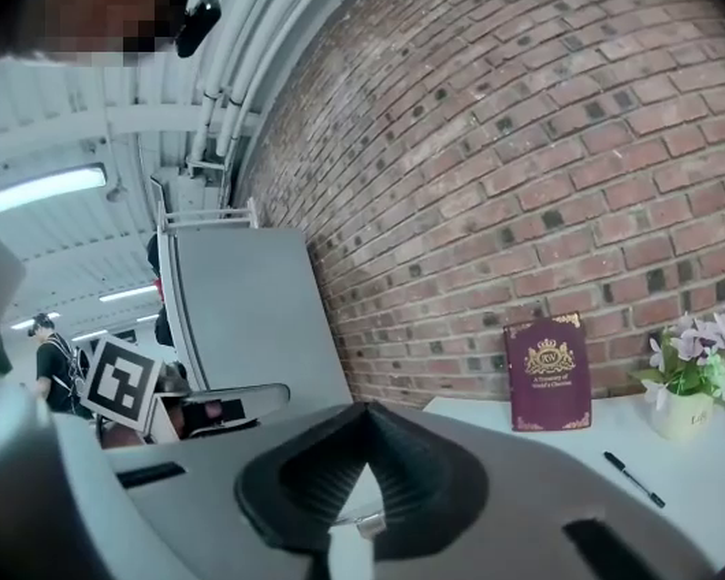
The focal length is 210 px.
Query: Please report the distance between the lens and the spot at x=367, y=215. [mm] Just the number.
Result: 679
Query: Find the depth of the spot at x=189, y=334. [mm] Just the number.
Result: 511
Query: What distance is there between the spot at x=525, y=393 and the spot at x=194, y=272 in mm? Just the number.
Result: 934
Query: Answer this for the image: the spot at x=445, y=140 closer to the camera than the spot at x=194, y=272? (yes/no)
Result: Yes.
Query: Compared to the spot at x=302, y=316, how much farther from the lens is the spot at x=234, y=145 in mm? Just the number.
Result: 465
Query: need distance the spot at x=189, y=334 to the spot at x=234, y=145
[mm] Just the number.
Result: 1486
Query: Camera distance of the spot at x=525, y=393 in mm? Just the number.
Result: 314
